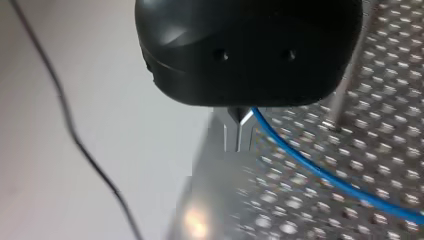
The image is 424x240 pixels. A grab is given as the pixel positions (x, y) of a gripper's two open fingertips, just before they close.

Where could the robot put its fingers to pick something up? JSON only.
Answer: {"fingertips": [[315, 190], [335, 162]]}

